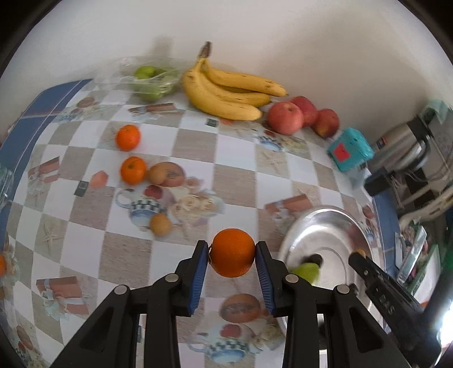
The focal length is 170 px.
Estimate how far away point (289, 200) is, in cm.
26.7
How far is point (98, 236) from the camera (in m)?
0.168
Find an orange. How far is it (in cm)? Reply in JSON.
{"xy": [233, 252], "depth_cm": 11.4}
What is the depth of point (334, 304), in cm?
5.6
